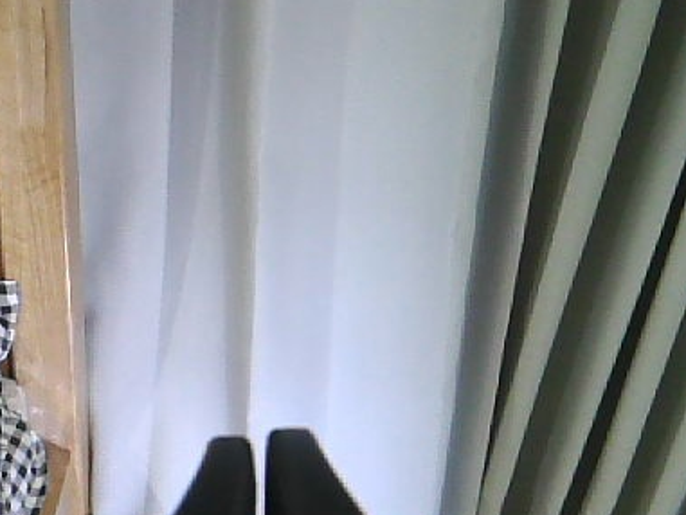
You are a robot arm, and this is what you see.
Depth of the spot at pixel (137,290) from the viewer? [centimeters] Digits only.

92.6

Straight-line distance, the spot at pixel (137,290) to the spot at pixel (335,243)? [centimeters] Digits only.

21.5

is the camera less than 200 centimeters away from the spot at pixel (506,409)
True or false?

True

